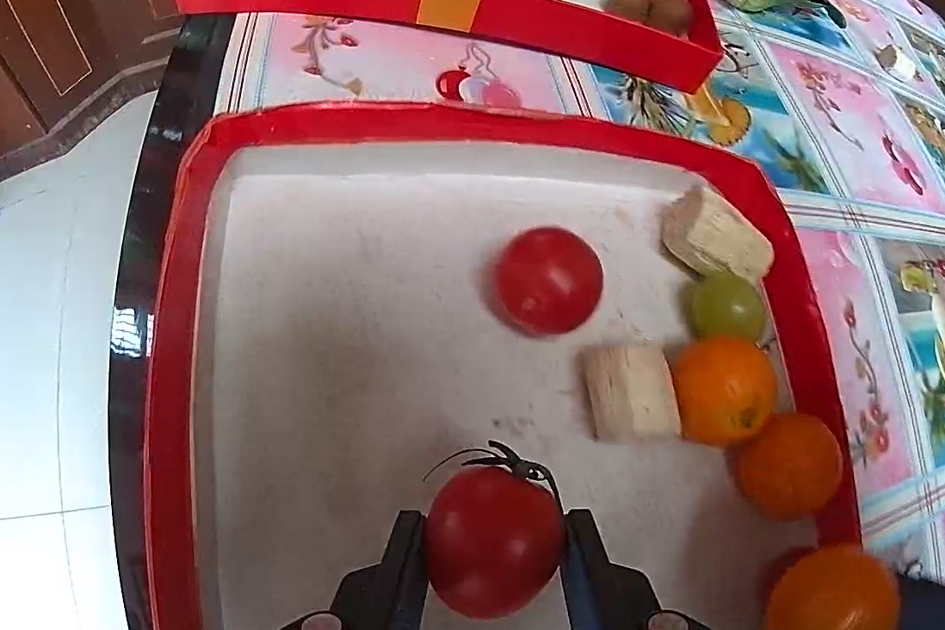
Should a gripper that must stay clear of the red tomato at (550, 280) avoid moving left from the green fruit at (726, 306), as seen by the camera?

yes

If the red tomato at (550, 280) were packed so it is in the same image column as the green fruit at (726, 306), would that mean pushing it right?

yes

